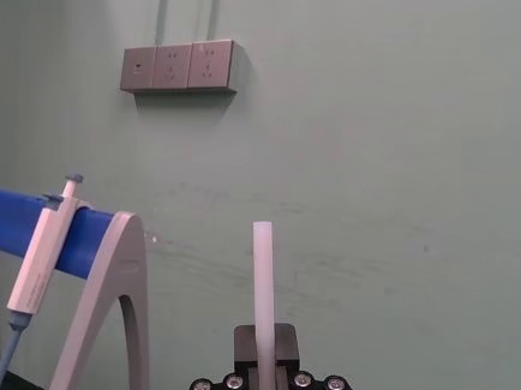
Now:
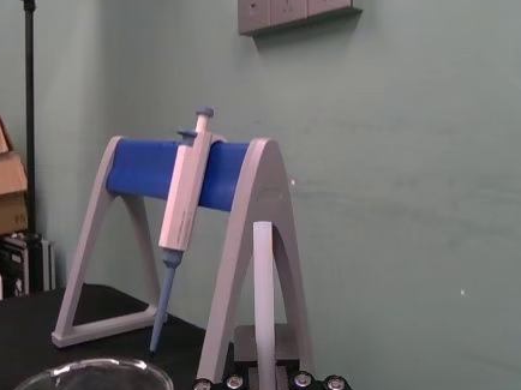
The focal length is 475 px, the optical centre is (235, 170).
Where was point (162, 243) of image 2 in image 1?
[11, 305]
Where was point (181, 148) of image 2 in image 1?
[45, 211]
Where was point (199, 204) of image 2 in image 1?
[56, 268]
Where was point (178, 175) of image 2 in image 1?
[38, 238]
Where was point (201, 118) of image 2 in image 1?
[69, 183]
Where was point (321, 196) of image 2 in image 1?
[179, 256]
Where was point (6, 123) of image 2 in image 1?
out of view
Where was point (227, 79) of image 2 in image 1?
[102, 129]
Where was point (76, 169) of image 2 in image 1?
out of view
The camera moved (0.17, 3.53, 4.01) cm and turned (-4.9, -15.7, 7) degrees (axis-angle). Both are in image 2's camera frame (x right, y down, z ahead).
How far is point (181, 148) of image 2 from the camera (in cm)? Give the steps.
In image 1: (45, 211)
Lens distortion: small
Corrected for the turn = (45, 211) rotated by (4.9, 15.7, -7) degrees = (188, 182)
Shift in y = 182 - 148 = 34 px
Pixels from centre = 182 - 170 = 12 px
Depth = (focal length * move down - pixels from centre * move ahead) / shift = (475 * 3.53 - 12 * 4.01) / 34 = (1676.75 - 48.12) / 34 = 1628.63 / 34 = 47.9 cm
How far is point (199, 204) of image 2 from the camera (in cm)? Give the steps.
In image 1: (56, 268)
Lens distortion: small
Corrected for the turn = (56, 268) rotated by (4.9, 15.7, -7) degrees = (205, 234)
Shift in y = 234 - 204 = 30 px
Pixels from centre = 234 - 170 = 64 px
Depth = (focal length * move down - pixels from centre * move ahead) / shift = (475 * 3.53 - 64 * 4.01) / 30 = (1676.75 - 256.64) / 30 = 1420.11 / 30 = 47.3 cm
